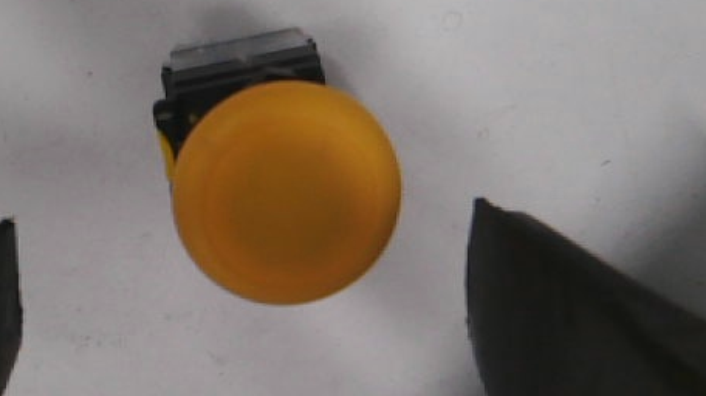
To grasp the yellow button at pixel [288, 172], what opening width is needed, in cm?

That'd be about 3.8 cm.

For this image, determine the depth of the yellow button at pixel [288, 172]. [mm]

Around 123 mm.

